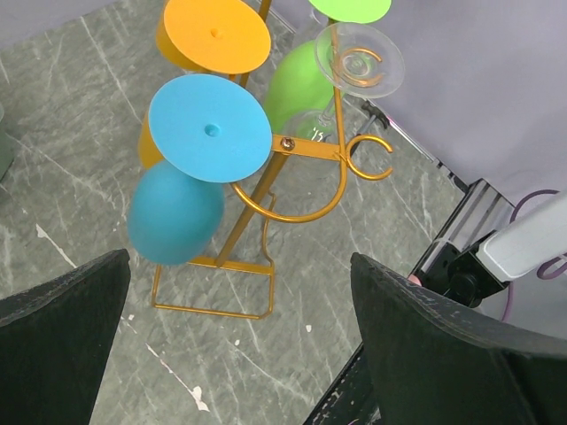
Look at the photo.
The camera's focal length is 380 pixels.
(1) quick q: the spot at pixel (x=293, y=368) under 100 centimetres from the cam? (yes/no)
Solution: Yes.
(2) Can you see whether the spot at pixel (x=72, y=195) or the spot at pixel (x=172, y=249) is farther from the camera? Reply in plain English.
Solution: The spot at pixel (x=72, y=195) is deeper.
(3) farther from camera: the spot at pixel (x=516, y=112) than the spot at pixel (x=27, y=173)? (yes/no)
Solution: Yes.
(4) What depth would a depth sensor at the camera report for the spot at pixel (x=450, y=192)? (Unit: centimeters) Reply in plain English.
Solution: Depth: 75.7 centimetres.
